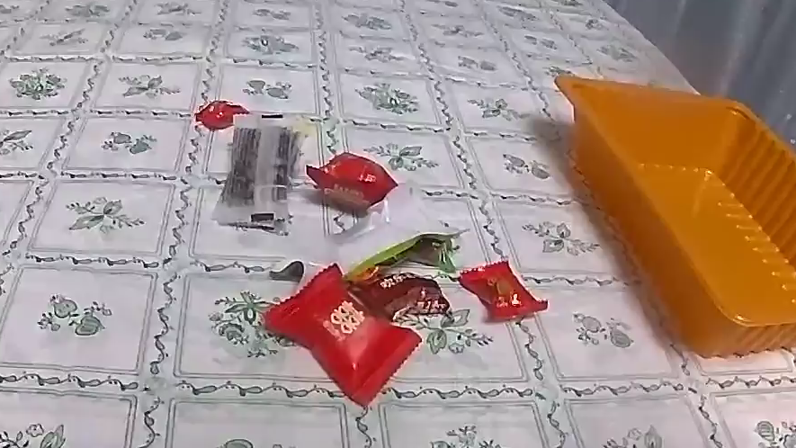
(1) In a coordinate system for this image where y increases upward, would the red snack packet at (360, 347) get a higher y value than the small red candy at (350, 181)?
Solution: No
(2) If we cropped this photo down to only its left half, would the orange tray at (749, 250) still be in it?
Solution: No
